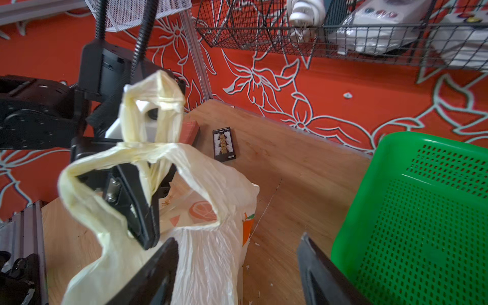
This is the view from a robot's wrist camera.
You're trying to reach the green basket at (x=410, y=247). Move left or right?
right
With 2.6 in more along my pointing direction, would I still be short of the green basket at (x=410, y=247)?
yes
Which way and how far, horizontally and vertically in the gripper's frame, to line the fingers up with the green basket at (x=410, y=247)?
right by 12.3 in, then down by 7.9 in
